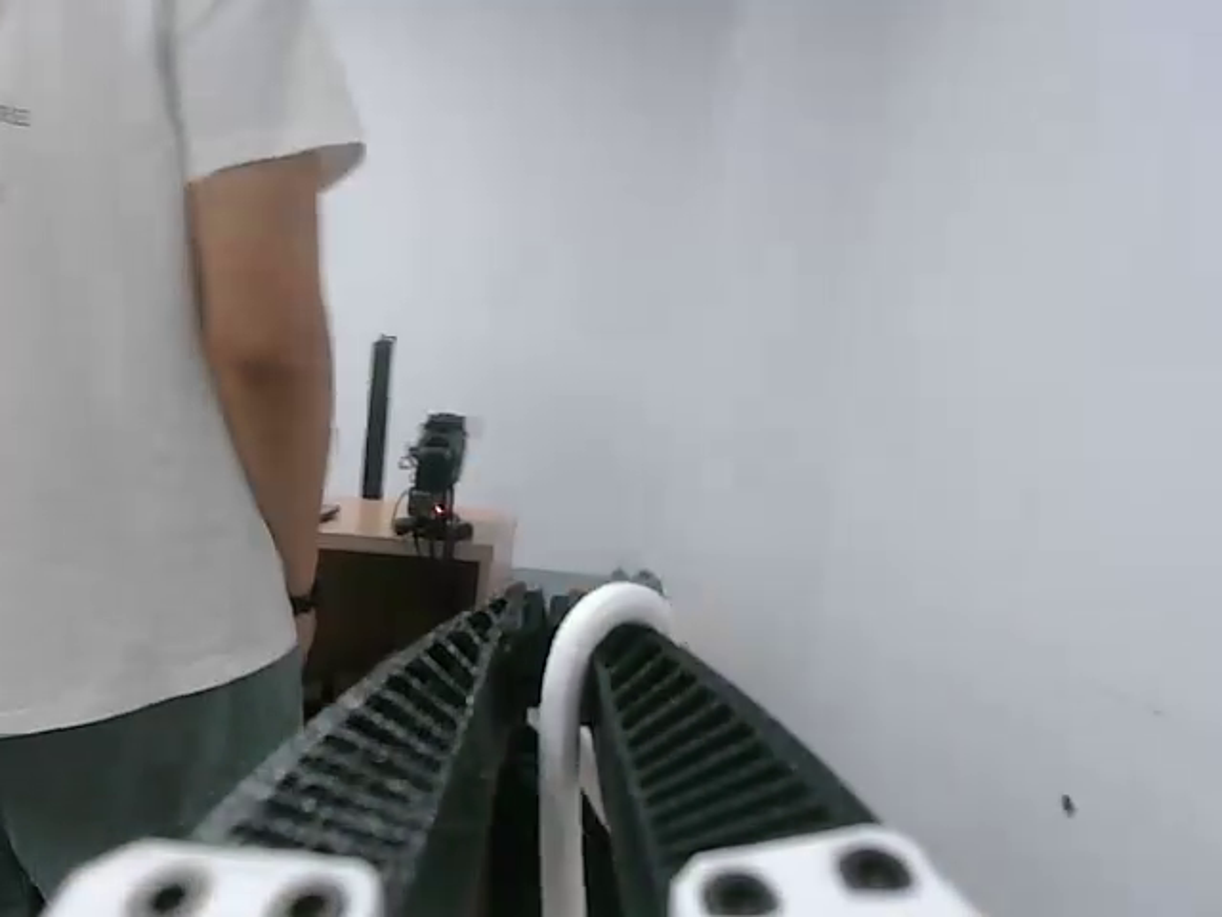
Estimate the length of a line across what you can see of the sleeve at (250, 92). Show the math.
Actual span ≈ 10.8 cm
Edge pixels: (176, 92), (348, 92)
Apparent span = 348 - 176 = 172 px
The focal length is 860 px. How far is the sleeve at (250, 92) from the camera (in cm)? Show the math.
Depth = focal length × actual span / apparent span = 860 × 10.8 / 172 = 54.0 cm
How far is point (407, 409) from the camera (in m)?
1.76
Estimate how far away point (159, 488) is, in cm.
56.8
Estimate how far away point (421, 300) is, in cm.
176.8
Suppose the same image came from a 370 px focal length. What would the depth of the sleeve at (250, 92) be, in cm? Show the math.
Depth = focal length × actual span / apparent span = 370 × 10.8 / 172 = 23.2 cm
